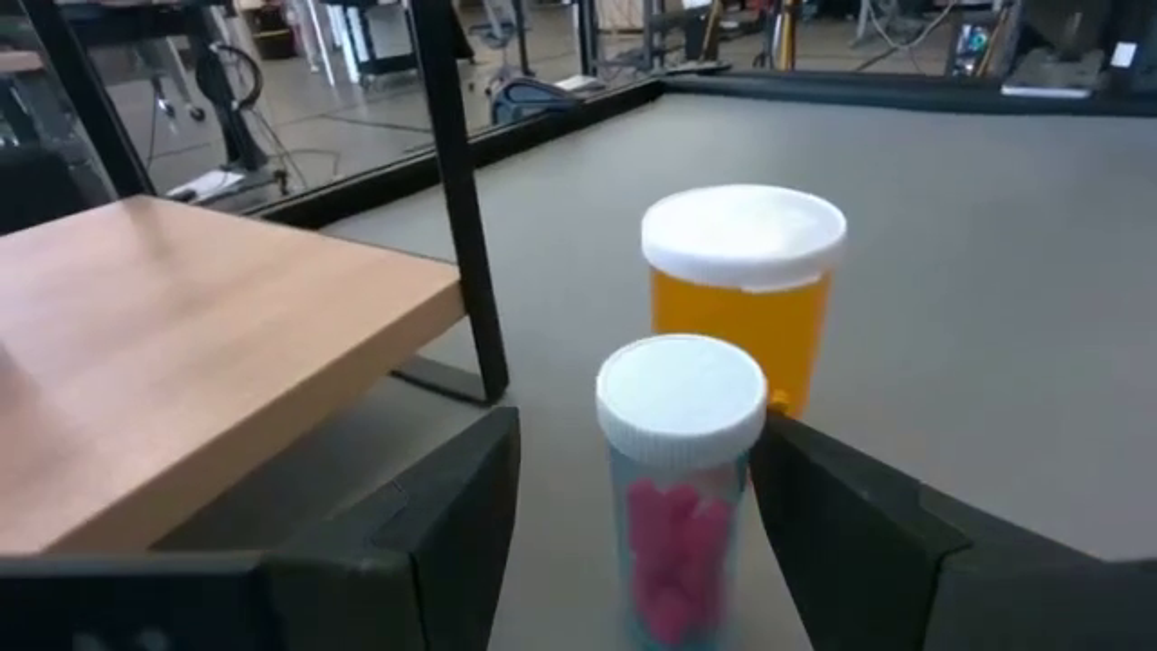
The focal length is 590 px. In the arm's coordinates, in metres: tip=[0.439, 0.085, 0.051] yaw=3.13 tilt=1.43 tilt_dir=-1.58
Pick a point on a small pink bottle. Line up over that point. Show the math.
Small pink bottle: at (678, 498)
Spot straight below the gripper: (637, 433)
Error right in the picture ≈ 0.004 m
Error up in the picture ≈ -0.020 m
Picture right, in the arm's axes = (cos(yaw), sin(yaw)) = (cos(3.13), sin(3.13)) = (-1.000, 0.012)
Picture up, in the arm's axes = (-sin(yaw), cos(yaw)) = (-0.012, -1.000)
Move = error right * picture right + error up * picture up = 0.004 * (-1.000, 0.012) + (-0.020) * (-0.012, -1.000) = (-0.004, 0.020) m
New position = tip + move = (0.439, 0.085) + (-0.004, 0.020) = (0.435, 0.105) m
Length of the move = sqrt((-0.004)^2 + 0.020^2) = 0.02040 m
Lined up to begin with (within 0.02 m)? 0.02040 >= 0.02, so no
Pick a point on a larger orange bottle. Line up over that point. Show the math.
Larger orange bottle: at (742, 297)
Spot straight below the gripper: (637, 433)
Error right in the picture ≈ 0.023 m
Error up in the picture ≈ 0.023 m
Picture right, in the arm's axes = (cos(yaw), sin(yaw)) = (cos(3.13), sin(3.13)) = (-1.000, 0.012)
Picture up, in the arm's axes = (-sin(yaw), cos(yaw)) = (-0.012, -1.000)
Move = error right * picture right + error up * picture up = 0.023 * (-1.000, 0.012) + 0.023 * (-0.012, -1.000) = (-0.023, -0.023) m
New position = tip + move = (0.439, 0.085) + (-0.023, -0.023) = (0.416, 0.062) m
Length of the move = sqrt((-0.023)^2 + (-0.023)^2) = 0.033 m
Lined up to begin with (within 0.02 m)? 0.033 >= 0.02, so no
